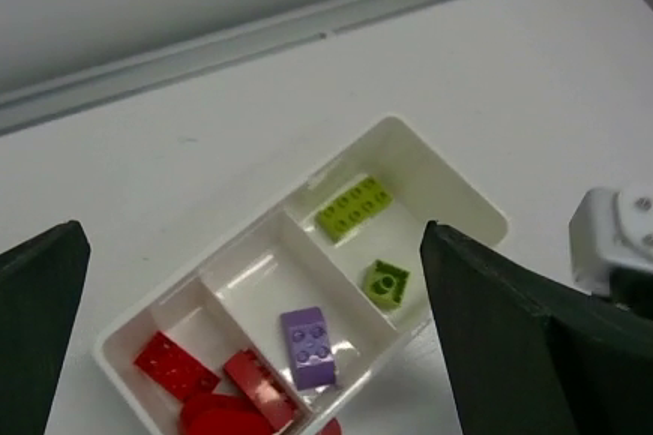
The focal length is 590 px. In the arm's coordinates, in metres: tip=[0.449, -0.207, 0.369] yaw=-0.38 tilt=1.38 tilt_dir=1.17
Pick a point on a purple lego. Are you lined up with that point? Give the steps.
Purple lego: at (305, 326)
Where the gripper would land, going straight down: (230, 400)
Offset right in the picture ≈ 0.058 m
Offset up in the picture ≈ 0.058 m
Picture right, in the arm's axes = (cos(yaw), sin(yaw)) = (cos(-0.38), sin(-0.38)) = (0.929, -0.371)
Picture up, in the arm's axes = (-sin(yaw), cos(yaw)) = (0.371, 0.929)
Move = offset right · picture right + offset up · picture up = 0.058 · (0.929, -0.371) + 0.058 · (0.371, 0.929) = (0.075, 0.032) m
Target = tip + move = (0.449, -0.207) + (0.075, 0.032) = (0.524, -0.175) m
Length of the move = √(0.075² + 0.032²) = 0.082 m
Lined up (within 0.02 m)? 0.082 ≥ 0.02, so no
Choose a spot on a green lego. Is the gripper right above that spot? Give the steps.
Green lego: at (365, 200)
Where the gripper would land, going straight down: (230, 400)
Offset right in the picture ≈ 0.117 m
Offset up in the picture ≈ 0.172 m
Picture right, in the arm's axes = (cos(yaw), sin(yaw)) = (cos(-0.38), sin(-0.38)) = (0.929, -0.371)
Picture up, in the arm's axes = (-sin(yaw), cos(yaw)) = (0.371, 0.929)
Move = offset right · picture right + offset up · picture up = 0.117 · (0.929, -0.371) + 0.172 · (0.371, 0.929) = (0.173, 0.116) m
Target = tip + move = (0.449, -0.207) + (0.173, 0.116) = (0.622, -0.091) m
Length of the move = √(0.173² + 0.116²) = 0.208 m
Lined up (within 0.02 m)? 0.208 ≥ 0.02, so no
